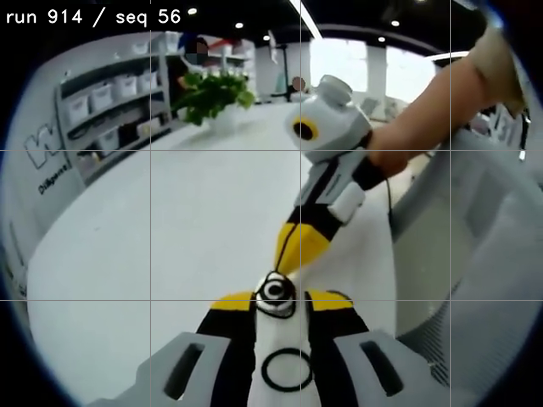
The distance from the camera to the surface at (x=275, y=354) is 12.6 centimetres.
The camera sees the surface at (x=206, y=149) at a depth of 58.1 centimetres.
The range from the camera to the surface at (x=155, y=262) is 21.2 centimetres.
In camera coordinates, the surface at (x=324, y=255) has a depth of 21.4 centimetres.
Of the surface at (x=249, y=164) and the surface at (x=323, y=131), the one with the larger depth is the surface at (x=249, y=164).
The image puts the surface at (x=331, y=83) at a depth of 13.3 centimetres.
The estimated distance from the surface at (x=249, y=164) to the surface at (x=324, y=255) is 30.7 centimetres.
